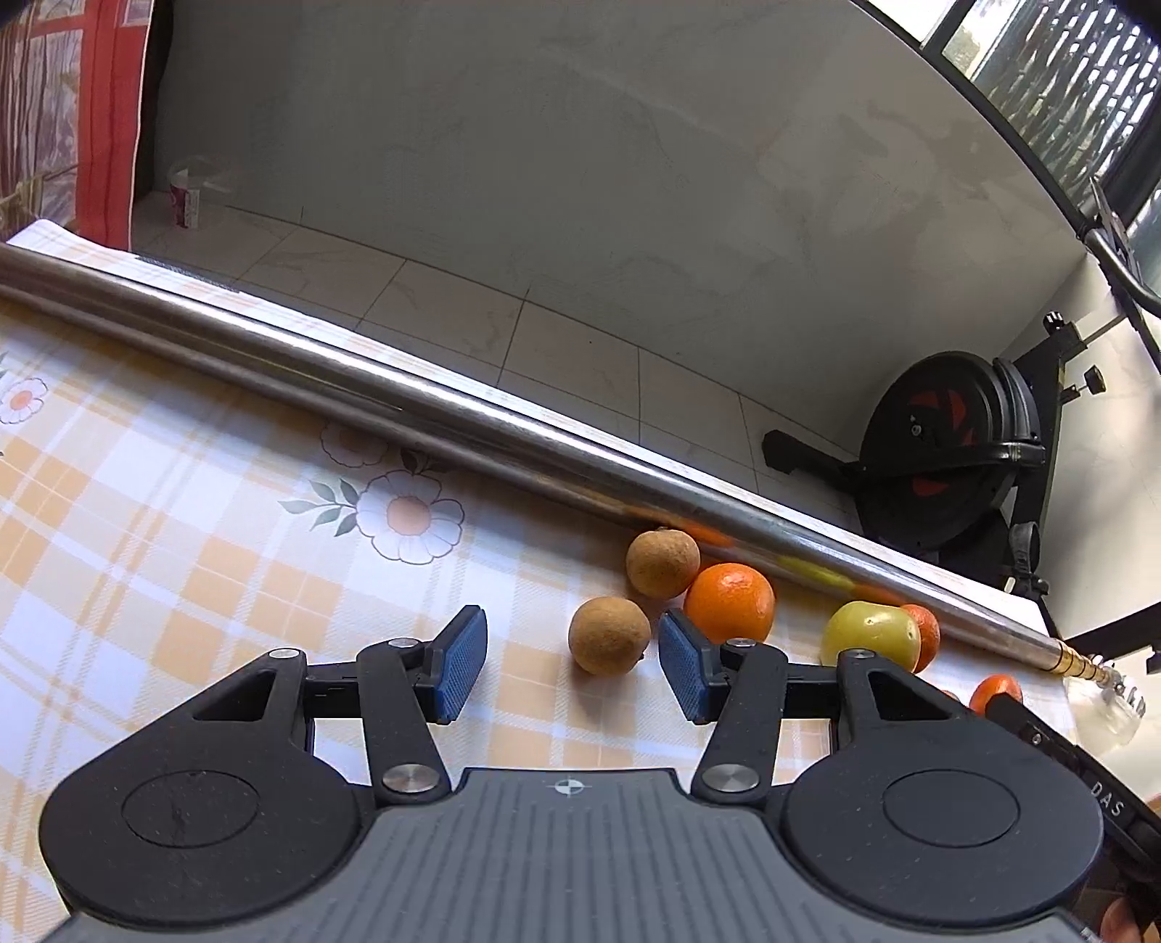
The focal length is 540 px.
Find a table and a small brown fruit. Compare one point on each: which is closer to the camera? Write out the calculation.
Table: pixel (146, 508), depth ≈ 14.2 cm
Small brown fruit: pixel (608, 635), depth ≈ 17.0 cm
Compare the depths: 14.2 < 17.0
Closer to the camera: table
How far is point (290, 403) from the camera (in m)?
0.186
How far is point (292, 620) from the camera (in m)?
0.147
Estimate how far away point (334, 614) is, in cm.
15.4
